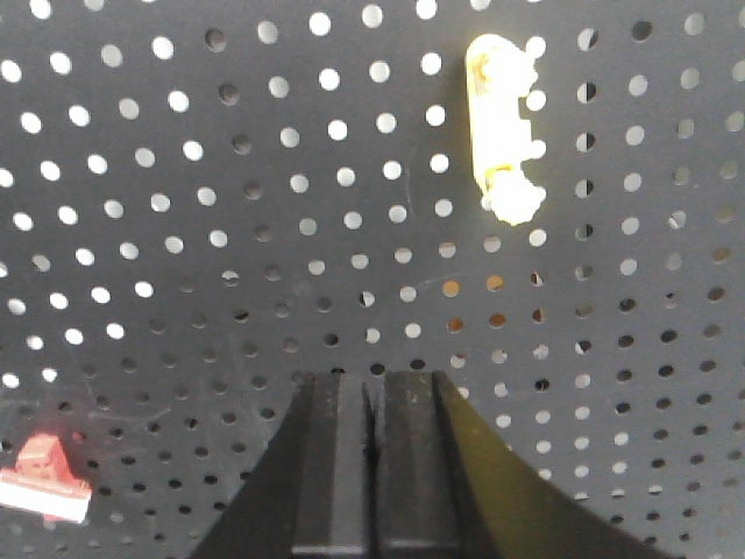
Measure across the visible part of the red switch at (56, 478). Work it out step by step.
True size ~ 3.2 cm
Opposite edges: (14, 465), (91, 490)
Size in pixels = sqrt((91 - 14)**2 + (490 - 465)**2) = 81 px
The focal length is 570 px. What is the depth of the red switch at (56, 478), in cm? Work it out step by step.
Distance from the camera = focal length * true size / size in pixels = 570 * 3.2 / 81 = 22.5 cm
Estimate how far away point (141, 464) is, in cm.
24.9
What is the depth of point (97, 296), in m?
0.214
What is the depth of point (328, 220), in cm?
20.1
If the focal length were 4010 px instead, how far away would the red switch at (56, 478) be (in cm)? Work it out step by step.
Distance from the camera = focal length * true size / size in pixels = 4010 * 3.2 / 81 = 158.4 cm
